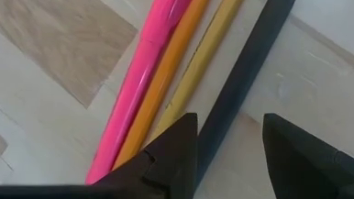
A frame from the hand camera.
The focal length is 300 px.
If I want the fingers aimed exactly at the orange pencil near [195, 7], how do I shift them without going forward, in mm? left by 13; up by 37
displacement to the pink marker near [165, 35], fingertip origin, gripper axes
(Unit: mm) left by 26; up by 26; forward by 30
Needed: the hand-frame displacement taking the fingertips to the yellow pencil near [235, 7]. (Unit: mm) right by 4; up by 38; forward by 31
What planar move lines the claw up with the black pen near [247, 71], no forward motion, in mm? right by 9; up by 13
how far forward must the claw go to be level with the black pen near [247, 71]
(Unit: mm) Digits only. 20
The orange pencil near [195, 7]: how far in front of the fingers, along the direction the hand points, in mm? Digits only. 33
